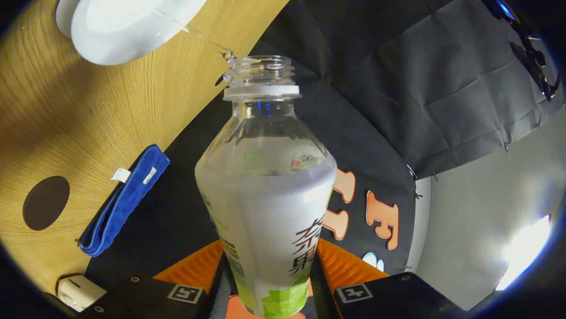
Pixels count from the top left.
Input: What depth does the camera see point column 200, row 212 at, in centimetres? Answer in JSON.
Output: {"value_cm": 46.4}
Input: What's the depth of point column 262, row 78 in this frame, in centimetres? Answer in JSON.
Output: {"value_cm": 7.5}
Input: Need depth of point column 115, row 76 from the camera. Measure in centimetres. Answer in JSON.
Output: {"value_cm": 13.3}
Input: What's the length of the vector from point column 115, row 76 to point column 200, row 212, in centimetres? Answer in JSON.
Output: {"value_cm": 41.3}
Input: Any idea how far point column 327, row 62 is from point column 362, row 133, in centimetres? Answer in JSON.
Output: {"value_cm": 36.0}
